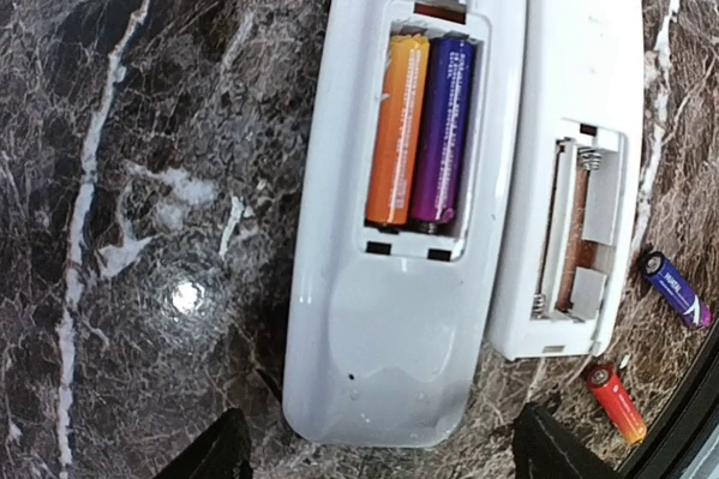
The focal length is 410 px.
Looking at the orange-red battery at (x=604, y=383), you'd find the gripper off to the left in this shot.
The way the orange-red battery at (x=604, y=383) must go, vertically in the frame, to land at the orange battery at (x=399, y=114) is up.
from the camera's view, the orange-red battery at (x=604, y=383) is, relative to the orange battery at (x=399, y=114), on the right.
